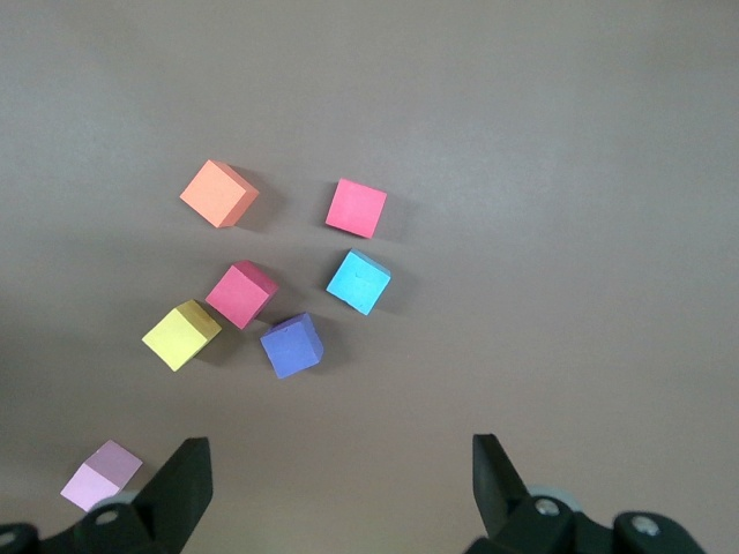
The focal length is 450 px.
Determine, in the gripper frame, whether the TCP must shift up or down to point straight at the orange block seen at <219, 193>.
up
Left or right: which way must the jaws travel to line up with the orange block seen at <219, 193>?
left
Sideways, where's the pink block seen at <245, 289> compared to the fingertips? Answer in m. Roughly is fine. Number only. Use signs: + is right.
-0.15
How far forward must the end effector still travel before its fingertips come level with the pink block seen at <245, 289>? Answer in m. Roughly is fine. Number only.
0.40
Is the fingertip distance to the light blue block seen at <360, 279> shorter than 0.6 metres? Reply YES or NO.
YES
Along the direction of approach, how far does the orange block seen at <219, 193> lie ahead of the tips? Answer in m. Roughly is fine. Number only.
0.39
